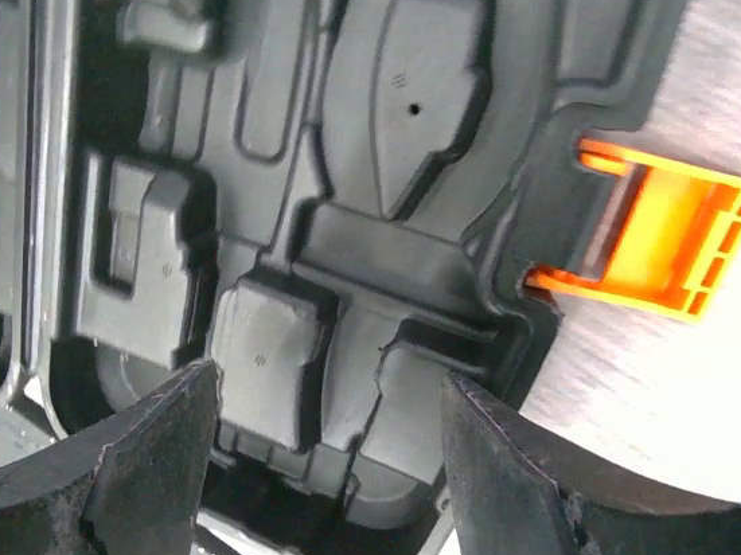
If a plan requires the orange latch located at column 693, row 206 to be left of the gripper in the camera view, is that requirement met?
no
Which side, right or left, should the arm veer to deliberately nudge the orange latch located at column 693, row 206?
right
